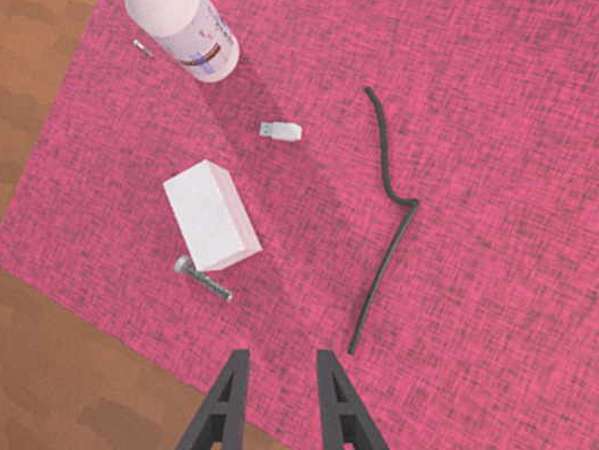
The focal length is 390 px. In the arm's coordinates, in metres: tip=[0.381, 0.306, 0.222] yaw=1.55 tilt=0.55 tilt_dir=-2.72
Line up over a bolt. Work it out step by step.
Bolt: pixel (201, 277)
Going straight down, the gripper lands at: (360, 280)
Offset right in the image: about -0.140 m
Offset up in the image: about 0.000 m
Image right, in the arm's axes = (cos(yaw), sin(yaw)) = (cos(1.55), sin(1.55)) = (0.021, 1.000)
Image up, in the arm's axes = (-sin(yaw), cos(yaw)) = (-1.000, 0.021)
Move = offset right * image right + offset up * image up = -0.140 * (0.021, 1.000) + 0.000 * (-1.000, 0.021) = (-0.003, -0.140) m
New position = tip + move = (0.381, 0.306) + (-0.003, -0.140) = (0.378, 0.166) m
Length of the move = sqrt((-0.003)^2 + (-0.140)^2) = 0.140 m
Lined up already (within 0.02 m)? 0.140 >= 0.02, so no
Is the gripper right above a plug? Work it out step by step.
Plug: pixel (280, 131)
Going straight down, the gripper lands at: (360, 280)
Offset right in the image: about -0.069 m
Offset up in the image: about 0.133 m
Image right, in the arm's axes = (cos(yaw), sin(yaw)) = (cos(1.55), sin(1.55)) = (0.021, 1.000)
Image up, in the arm's axes = (-sin(yaw), cos(yaw)) = (-1.000, 0.021)
Move = offset right * image right + offset up * image up = -0.069 * (0.021, 1.000) + 0.133 * (-1.000, 0.021) = (-0.134, -0.066) m
New position = tip + move = (0.381, 0.306) + (-0.134, -0.066) = (0.247, 0.240) m
Length of the move = sqrt((-0.134)^2 + (-0.066)^2) = 0.149 m
Lined up (within 0.02 m)? 0.149 >= 0.02, so no
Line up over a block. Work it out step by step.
Block: pixel (211, 217)
Going straight down, the gripper lands at: (360, 280)
Offset right in the image: about -0.115 m
Offset up in the image: about 0.051 m
Image right, in the arm's axes = (cos(yaw), sin(yaw)) = (cos(1.55), sin(1.55)) = (0.021, 1.000)
Image up, in the arm's axes = (-sin(yaw), cos(yaw)) = (-1.000, 0.021)
Move = offset right * image right + offset up * image up = -0.115 * (0.021, 1.000) + 0.051 * (-1.000, 0.021) = (-0.053, -0.114) m
New position = tip + move = (0.381, 0.306) + (-0.053, -0.114) = (0.328, 0.192) m
Length of the move = sqrt((-0.053)^2 + (-0.114)^2) = 0.126 m
Lined up already (within 0.02 m)? 0.126 >= 0.02, so no
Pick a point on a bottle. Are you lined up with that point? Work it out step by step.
Bottle: pixel (170, 6)
Going straight down, the gripper lands at: (360, 280)
Offset right in the image: about -0.126 m
Offset up in the image: about 0.199 m
Image right, in the arm's axes = (cos(yaw), sin(yaw)) = (cos(1.55), sin(1.55)) = (0.021, 1.000)
Image up, in the arm's axes = (-sin(yaw), cos(yaw)) = (-1.000, 0.021)
Move = offset right * image right + offset up * image up = -0.126 * (0.021, 1.000) + 0.199 * (-1.000, 0.021) = (-0.202, -0.122) m
New position = tip + move = (0.381, 0.306) + (-0.202, -0.122) = (0.179, 0.184) m
Length of the move = sqrt((-0.202)^2 + (-0.122)^2) = 0.236 m
Lined up (within 0.02 m)? 0.236 >= 0.02, so no
